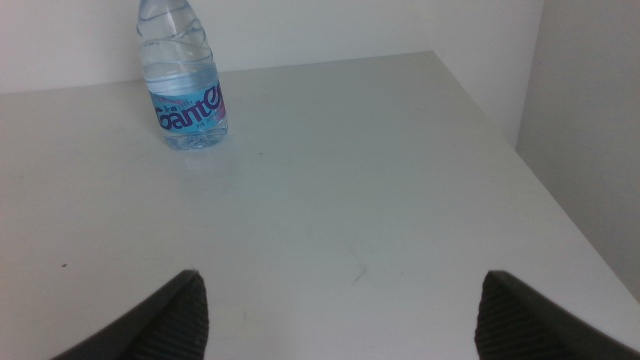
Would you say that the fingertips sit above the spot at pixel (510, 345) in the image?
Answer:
Yes
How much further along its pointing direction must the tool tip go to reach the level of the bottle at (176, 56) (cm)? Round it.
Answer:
About 32 cm
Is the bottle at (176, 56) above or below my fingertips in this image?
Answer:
Above
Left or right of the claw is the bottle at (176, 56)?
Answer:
Left
